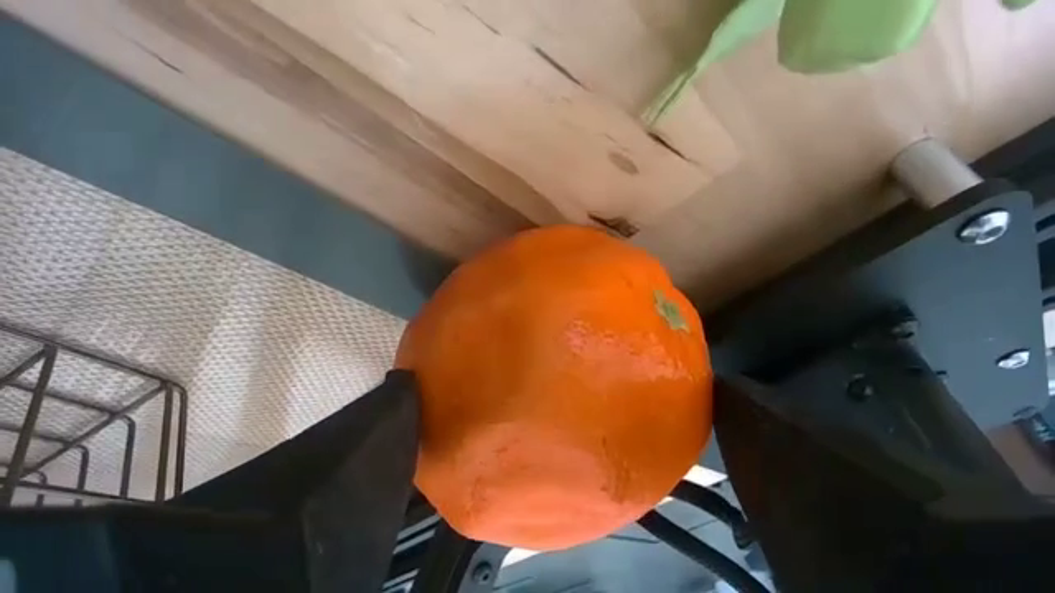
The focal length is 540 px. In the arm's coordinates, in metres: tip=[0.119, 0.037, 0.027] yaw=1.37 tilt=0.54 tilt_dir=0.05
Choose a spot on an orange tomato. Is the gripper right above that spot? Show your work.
Orange tomato: at (561, 387)
Where the gripper would land: (577, 392)
Gap right in the picture ~ -0.005 m
Gap up in the picture ~ 0.015 m
Picture right, in the arm's axes = (cos(yaw), sin(yaw)) = (cos(1.37), sin(1.37)) = (0.199, 0.980)
Picture up, in the arm's axes = (-sin(yaw), cos(yaw)) = (-0.980, 0.199)
Move = gap right * picture right + gap up * picture up = -0.005 * (0.199, 0.980) + 0.015 * (-0.980, 0.199) = (-0.016, -0.002) m
Target = tip + move = (0.119, 0.037) + (-0.016, -0.002) = (0.103, 0.035) m
Distance to move = sqrt((-0.016)**2 + (-0.002)**2) = 0.016 m
Lined up (within 0.02 m)? 0.016 < 0.02, so yes
